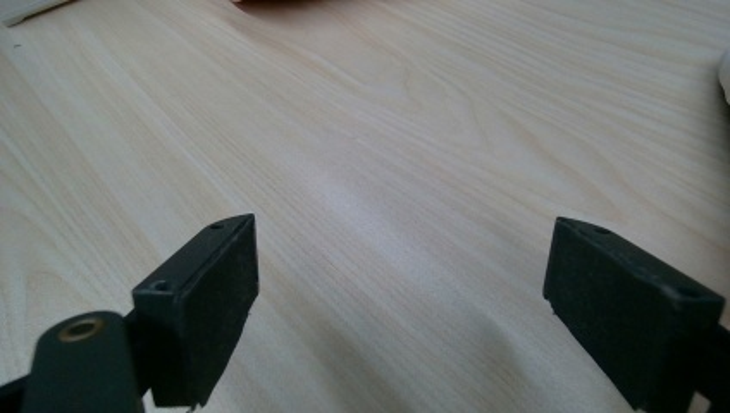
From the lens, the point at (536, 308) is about 12.4 cm away.
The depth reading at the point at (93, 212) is 15.5 cm.
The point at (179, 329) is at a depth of 6.1 cm.
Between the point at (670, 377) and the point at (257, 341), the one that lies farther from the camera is the point at (257, 341).
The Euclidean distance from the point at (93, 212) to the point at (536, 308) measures 17.6 cm.
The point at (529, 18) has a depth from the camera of 22.0 cm.
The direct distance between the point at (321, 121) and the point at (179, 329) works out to 13.3 cm.
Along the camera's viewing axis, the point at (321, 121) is 17.8 cm out.
